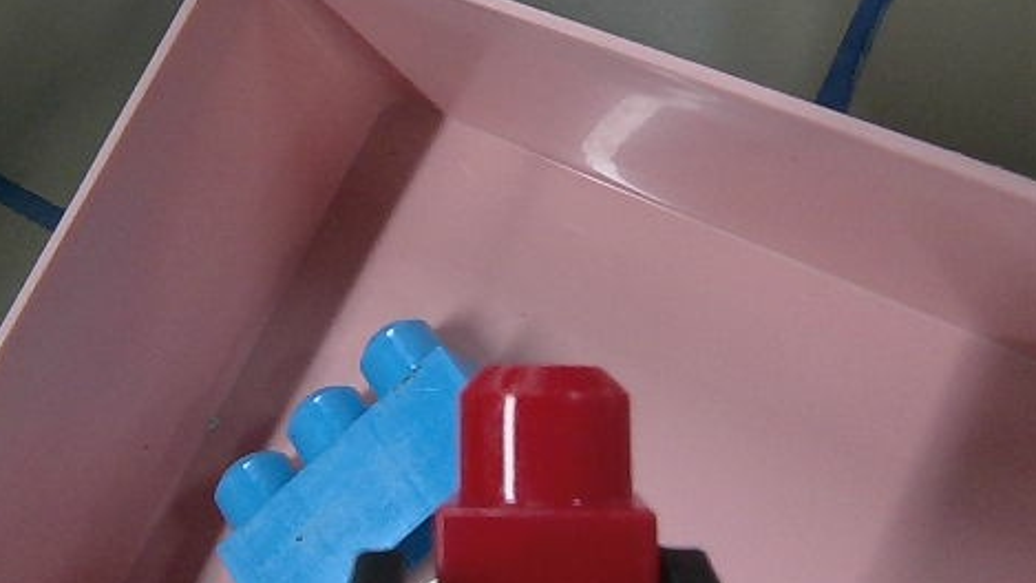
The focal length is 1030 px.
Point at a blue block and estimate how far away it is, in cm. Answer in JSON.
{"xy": [376, 473], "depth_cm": 30.4}
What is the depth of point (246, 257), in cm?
35.3
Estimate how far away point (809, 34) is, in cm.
33.3
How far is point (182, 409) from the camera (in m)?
0.358
